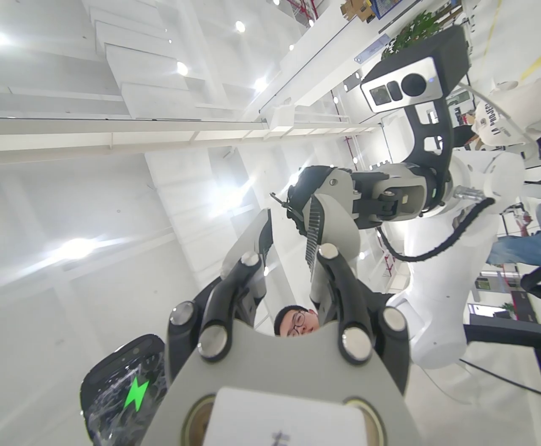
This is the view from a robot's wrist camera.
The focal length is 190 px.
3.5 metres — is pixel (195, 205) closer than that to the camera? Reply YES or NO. NO
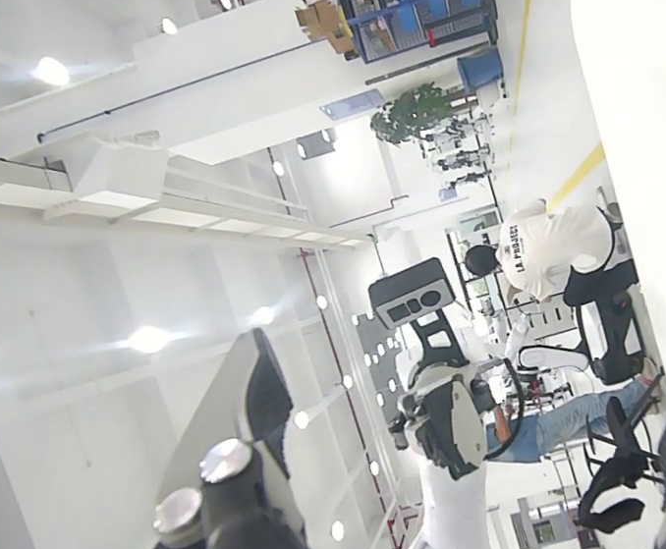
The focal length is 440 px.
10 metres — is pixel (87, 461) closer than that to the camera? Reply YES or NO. YES
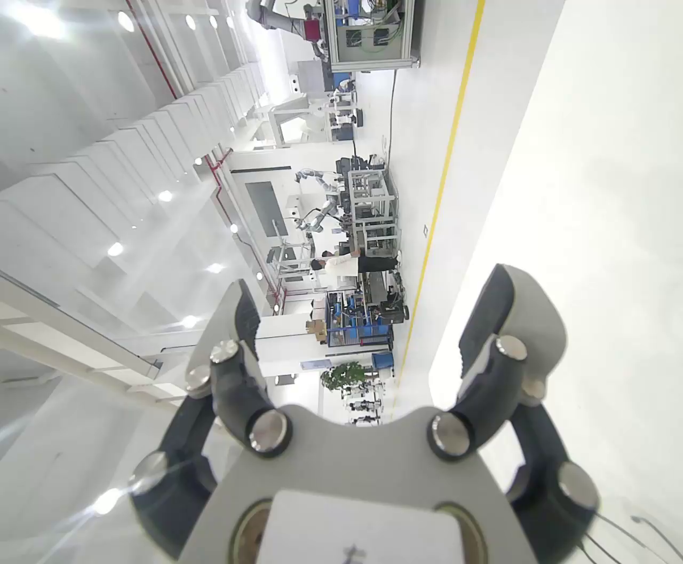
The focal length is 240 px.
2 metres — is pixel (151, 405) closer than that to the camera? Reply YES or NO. NO
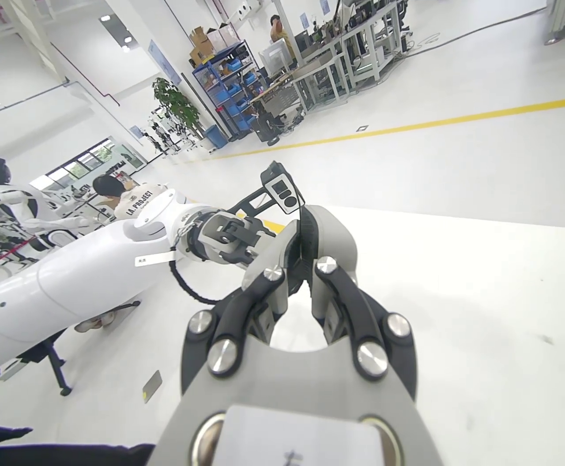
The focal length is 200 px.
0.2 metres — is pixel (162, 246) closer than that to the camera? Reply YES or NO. NO
